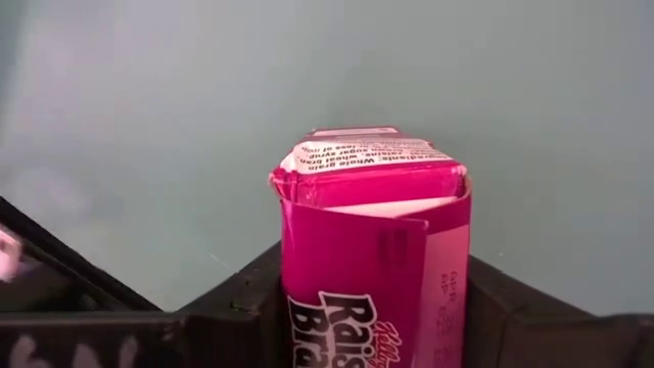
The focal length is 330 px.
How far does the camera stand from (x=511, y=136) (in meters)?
0.182

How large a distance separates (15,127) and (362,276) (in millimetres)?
301

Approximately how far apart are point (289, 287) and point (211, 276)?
0.198m

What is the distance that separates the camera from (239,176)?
217 millimetres

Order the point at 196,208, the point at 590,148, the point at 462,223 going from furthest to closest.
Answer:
the point at 196,208, the point at 590,148, the point at 462,223

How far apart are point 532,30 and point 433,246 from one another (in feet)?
0.522

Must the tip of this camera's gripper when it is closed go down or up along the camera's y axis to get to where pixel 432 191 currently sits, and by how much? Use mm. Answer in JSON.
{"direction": "up", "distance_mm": 18}

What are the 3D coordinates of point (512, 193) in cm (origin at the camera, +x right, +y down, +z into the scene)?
(10.5, 0.4, 18.9)

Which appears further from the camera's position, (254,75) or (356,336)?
(254,75)

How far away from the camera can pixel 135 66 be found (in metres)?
0.210

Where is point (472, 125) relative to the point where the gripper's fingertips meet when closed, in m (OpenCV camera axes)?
(0.070, -0.054, 0.075)

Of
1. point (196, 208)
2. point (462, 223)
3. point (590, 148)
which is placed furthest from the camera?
point (196, 208)

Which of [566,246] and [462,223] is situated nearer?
[462,223]

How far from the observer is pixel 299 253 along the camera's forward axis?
0.066m

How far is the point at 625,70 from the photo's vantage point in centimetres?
16.3

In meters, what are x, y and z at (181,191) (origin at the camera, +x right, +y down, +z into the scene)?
(-0.103, 0.003, 0.229)

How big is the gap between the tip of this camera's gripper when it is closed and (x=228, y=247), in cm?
15.1

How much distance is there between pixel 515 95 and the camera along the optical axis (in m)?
0.176

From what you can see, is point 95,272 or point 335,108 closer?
point 335,108

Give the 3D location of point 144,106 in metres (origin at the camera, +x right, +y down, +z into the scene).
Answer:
(-0.122, -0.053, 0.217)

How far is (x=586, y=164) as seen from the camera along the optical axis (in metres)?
0.179

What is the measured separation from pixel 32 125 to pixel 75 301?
0.130 metres

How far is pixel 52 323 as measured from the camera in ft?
0.116

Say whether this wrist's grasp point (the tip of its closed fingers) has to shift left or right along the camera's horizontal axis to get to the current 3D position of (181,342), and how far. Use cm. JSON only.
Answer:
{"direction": "left", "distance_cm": 2.6}

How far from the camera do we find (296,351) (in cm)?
7.0

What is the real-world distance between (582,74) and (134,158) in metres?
0.275

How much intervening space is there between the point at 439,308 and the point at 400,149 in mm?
35
